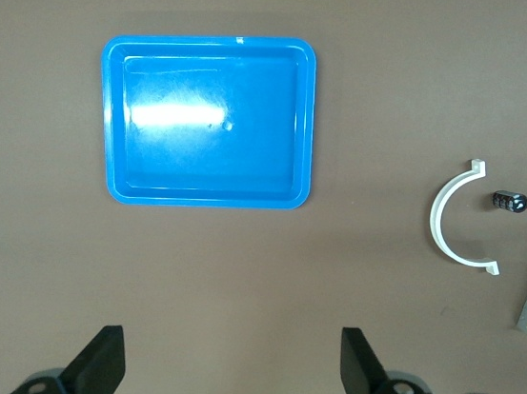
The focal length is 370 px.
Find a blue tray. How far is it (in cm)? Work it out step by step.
Location: (209, 116)
Edge pixels: (105, 121), (312, 123)
Size in pixels = sqrt((312 - 105)^2 + (123 - 121)^2) = 207 px
True size: about 32.8 cm
Distance from the camera = focal length * true size / size in pixels = 370 * 32.8 / 207 = 58.6 cm
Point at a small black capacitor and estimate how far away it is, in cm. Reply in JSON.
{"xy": [514, 202], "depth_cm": 56.7}
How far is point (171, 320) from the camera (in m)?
0.675
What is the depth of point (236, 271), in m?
0.654
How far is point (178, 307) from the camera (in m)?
0.670
